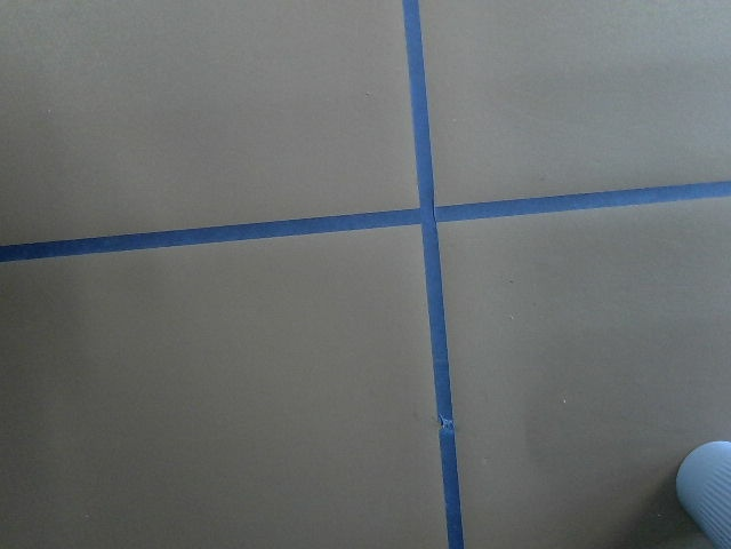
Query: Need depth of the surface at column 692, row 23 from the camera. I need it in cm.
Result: Approx. 33.1 centimeters
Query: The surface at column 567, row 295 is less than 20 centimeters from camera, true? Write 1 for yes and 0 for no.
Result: 0
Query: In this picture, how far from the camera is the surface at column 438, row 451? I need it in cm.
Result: Approx. 34.1 centimeters
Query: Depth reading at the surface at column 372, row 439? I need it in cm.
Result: Approx. 34.1 centimeters
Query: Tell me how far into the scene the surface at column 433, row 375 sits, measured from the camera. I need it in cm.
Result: Approx. 33.9 centimeters
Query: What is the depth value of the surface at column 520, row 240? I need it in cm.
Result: Approx. 33.6 centimeters
